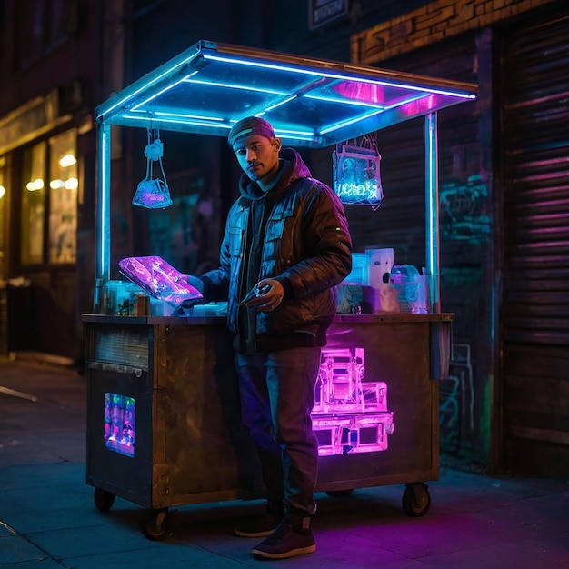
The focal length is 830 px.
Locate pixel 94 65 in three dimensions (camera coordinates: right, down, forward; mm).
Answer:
(-3212, -3688, 13961)

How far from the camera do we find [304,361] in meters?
4.46

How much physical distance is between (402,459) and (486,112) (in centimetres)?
308

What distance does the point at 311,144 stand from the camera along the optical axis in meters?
6.45

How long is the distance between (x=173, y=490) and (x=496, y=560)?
69.5 inches

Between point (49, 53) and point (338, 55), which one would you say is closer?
point (338, 55)

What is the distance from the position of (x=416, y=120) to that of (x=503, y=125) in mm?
997

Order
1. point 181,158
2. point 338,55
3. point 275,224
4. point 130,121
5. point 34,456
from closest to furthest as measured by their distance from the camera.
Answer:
point 275,224
point 130,121
point 34,456
point 338,55
point 181,158

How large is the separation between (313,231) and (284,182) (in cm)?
36

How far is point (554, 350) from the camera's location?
6.40 meters

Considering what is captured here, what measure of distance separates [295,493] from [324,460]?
627 mm

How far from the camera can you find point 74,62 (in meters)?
14.8

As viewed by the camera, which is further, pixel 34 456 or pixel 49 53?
pixel 49 53

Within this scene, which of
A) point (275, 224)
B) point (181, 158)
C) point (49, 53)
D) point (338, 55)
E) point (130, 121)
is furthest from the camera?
point (49, 53)

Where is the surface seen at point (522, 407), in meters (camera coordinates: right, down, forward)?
(1.90, 0.99, 6.62)

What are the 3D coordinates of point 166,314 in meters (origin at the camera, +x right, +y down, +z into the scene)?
(-0.69, 0.17, 4.82)

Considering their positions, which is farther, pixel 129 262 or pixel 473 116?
pixel 473 116

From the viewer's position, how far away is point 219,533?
4.78 meters

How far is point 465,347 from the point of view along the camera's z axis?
6.98m

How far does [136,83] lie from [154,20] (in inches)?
319

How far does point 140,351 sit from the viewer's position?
4.70 meters

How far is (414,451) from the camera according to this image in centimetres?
529

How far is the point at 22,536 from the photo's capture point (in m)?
4.56
